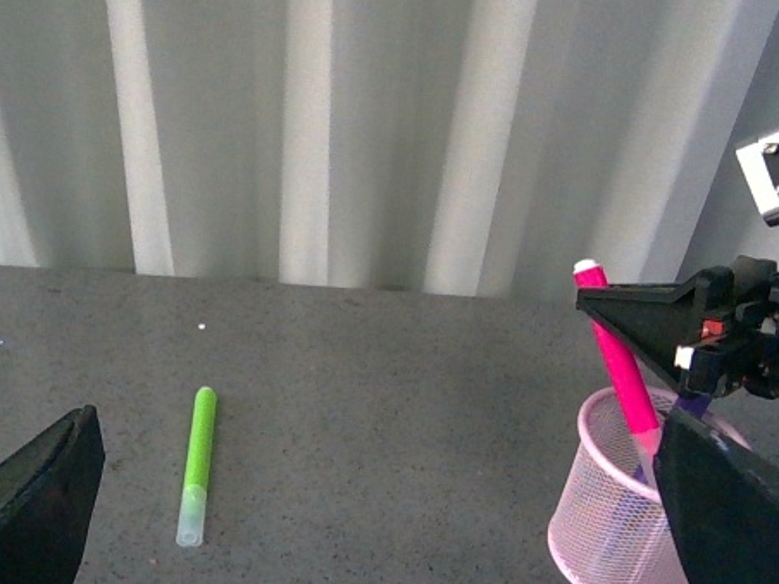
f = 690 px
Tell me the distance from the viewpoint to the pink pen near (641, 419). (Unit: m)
Approx. 0.345 metres.

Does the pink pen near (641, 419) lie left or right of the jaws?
Right.

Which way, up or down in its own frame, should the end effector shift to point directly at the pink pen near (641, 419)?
Down.

